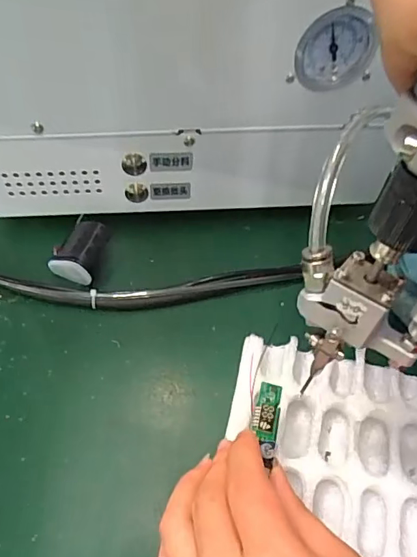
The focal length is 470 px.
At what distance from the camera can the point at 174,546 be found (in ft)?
0.644

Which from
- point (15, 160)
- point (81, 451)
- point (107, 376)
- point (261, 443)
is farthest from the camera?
point (15, 160)

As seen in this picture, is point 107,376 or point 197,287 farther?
point 197,287

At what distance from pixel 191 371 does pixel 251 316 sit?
0.060 m

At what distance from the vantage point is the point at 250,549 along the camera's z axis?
16.7 centimetres

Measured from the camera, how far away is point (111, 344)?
31.9 cm

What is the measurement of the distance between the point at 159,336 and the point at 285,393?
0.096 meters

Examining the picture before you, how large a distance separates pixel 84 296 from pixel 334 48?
0.702 ft

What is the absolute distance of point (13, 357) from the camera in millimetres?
309

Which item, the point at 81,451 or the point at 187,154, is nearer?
the point at 81,451

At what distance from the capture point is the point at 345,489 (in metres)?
0.255

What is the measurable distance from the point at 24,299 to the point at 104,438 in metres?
0.126

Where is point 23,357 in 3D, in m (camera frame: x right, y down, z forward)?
(-0.127, 0.054, 0.310)

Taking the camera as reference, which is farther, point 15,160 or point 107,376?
point 15,160

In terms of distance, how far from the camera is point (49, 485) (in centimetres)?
25.6

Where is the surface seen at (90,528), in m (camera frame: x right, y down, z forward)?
(-0.067, 0.142, 0.243)

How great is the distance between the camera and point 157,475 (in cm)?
26.7

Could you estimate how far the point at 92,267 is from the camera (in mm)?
343

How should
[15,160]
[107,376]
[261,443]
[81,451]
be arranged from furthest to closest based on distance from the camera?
[15,160], [107,376], [81,451], [261,443]

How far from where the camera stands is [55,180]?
0.349 meters

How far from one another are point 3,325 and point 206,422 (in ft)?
0.526

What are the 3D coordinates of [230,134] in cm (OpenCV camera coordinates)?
(1.3, -9.2, 33.5)

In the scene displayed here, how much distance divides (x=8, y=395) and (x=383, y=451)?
23.7 cm
